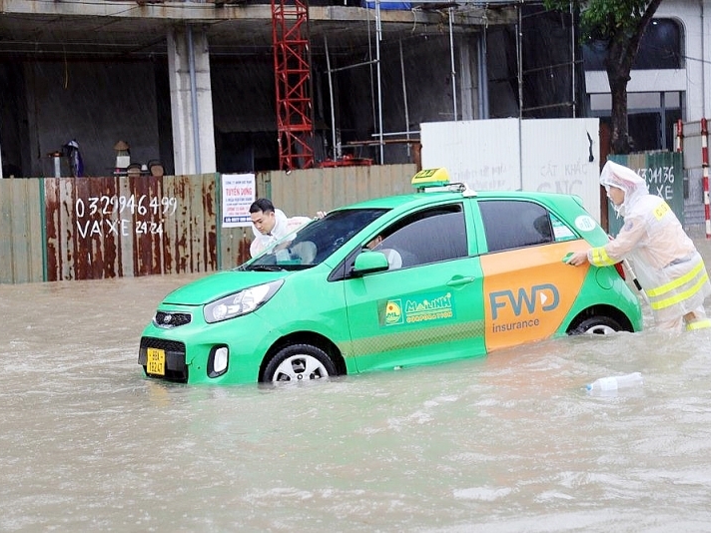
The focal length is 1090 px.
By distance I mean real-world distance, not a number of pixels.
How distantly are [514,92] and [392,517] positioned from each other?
81.4 feet

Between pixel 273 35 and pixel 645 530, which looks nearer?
pixel 645 530

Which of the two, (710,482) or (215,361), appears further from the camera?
(215,361)

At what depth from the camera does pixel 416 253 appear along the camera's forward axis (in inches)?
322

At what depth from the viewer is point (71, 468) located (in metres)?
5.96

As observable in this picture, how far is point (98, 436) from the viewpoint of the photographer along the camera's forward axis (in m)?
6.72

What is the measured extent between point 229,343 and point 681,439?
304 cm

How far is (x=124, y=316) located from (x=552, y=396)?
7.31 meters

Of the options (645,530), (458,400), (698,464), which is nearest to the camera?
(645,530)

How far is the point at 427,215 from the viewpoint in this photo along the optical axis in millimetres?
8345

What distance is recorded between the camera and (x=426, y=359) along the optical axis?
8.06 meters

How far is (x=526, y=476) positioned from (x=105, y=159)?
2720 cm

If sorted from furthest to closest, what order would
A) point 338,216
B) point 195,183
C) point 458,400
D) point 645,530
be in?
point 195,183 > point 338,216 > point 458,400 > point 645,530

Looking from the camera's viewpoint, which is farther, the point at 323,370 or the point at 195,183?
the point at 195,183

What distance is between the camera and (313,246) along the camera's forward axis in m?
8.30

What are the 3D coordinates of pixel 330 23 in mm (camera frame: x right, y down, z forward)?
(-602, -5756, 25808)

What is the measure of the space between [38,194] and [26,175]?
44.6ft

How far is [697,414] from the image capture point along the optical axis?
6.64 meters

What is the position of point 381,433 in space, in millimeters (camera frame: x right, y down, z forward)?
(156, 986, 6424)

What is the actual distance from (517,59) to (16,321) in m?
17.8

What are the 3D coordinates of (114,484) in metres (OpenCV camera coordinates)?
(-1.24, 1.12, 5.61)

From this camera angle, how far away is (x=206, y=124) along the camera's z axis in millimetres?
25394

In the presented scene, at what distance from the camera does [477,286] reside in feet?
26.9
